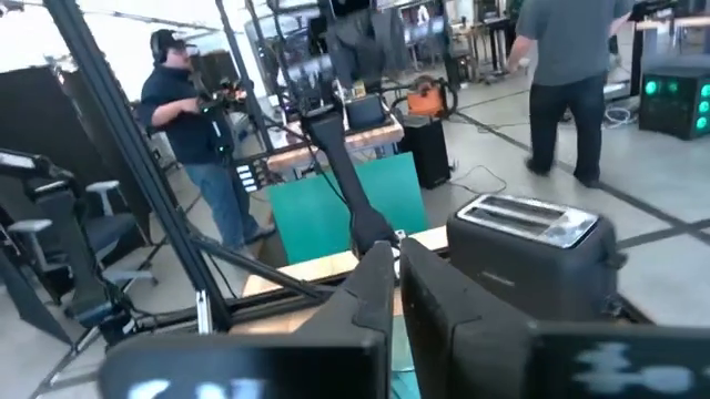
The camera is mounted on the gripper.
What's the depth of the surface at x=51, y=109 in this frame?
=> about 307.7 cm
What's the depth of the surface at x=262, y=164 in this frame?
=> about 232.3 cm
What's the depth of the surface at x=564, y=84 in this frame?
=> about 227.9 cm
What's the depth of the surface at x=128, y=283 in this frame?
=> about 331.5 cm
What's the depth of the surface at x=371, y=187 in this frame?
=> about 213.0 cm
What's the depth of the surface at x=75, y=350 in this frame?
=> about 255.3 cm
